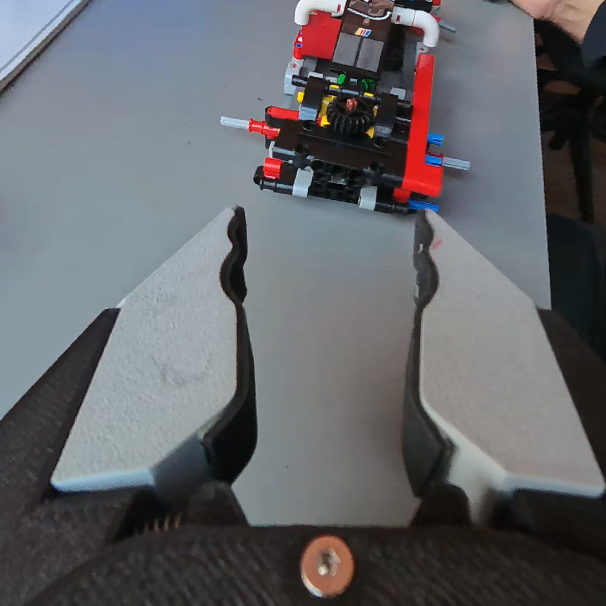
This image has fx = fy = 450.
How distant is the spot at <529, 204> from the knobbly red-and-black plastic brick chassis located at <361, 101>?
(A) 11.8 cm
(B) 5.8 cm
A
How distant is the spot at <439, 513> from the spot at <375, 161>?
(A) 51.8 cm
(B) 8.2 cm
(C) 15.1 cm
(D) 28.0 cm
C
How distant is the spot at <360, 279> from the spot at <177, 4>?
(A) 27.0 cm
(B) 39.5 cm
A
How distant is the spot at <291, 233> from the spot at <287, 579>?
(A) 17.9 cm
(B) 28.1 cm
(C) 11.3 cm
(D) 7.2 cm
A
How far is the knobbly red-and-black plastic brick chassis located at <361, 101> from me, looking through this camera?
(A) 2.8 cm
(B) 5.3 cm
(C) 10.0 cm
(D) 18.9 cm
D
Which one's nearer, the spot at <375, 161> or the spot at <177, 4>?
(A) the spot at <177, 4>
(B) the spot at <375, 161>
B
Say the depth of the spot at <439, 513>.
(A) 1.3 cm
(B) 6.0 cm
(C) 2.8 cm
B
